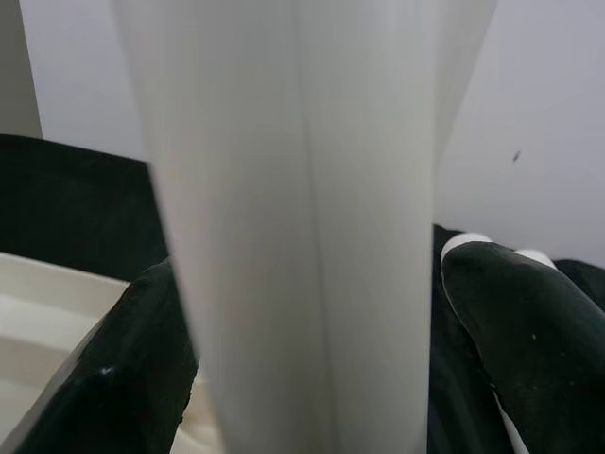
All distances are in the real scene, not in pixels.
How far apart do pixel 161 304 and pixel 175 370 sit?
0.012 metres

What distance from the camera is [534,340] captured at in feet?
0.215

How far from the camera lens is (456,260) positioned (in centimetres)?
9.2

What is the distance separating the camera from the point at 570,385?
0.193 feet

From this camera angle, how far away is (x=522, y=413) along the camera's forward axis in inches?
2.68

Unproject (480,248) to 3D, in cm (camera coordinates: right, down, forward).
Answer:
(4.3, 0.6, 9.2)

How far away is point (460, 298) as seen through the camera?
0.288 feet

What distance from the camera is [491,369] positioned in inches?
3.00

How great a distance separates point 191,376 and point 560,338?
0.065m

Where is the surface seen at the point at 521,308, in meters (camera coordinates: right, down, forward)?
(0.040, 0.016, 0.070)

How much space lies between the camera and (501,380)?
72 millimetres

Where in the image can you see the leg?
(303, 236)

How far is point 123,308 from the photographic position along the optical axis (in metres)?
0.069

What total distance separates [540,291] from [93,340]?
7.8cm
